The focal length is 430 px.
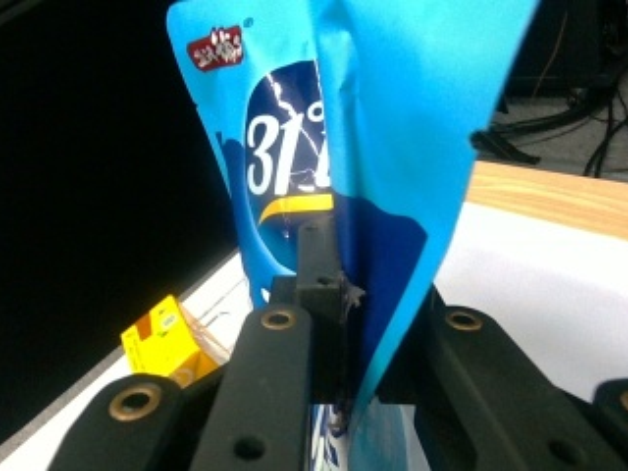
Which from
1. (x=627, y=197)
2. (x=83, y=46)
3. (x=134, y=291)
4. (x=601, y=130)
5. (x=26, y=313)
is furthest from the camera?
(x=601, y=130)

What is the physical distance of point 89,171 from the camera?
0.95 meters

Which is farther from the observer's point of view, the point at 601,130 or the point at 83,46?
the point at 601,130

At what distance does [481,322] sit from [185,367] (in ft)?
0.62

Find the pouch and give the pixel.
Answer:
(360, 126)

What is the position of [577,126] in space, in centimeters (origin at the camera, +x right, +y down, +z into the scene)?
(84.0, -34.7, 137.1)

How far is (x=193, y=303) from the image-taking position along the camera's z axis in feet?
1.46

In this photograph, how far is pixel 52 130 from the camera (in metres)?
0.88

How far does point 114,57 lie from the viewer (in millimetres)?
898

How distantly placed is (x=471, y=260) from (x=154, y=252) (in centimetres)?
92.3

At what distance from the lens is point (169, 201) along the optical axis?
3.500ft

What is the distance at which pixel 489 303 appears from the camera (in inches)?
12.05

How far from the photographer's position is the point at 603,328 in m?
0.26

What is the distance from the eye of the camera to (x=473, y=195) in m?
0.42

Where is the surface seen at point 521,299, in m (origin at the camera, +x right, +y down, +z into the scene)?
(0.143, 0.044, 0.297)

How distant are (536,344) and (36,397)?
120.9 centimetres

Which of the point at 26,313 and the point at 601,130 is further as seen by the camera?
the point at 601,130

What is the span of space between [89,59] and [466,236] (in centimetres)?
86.8
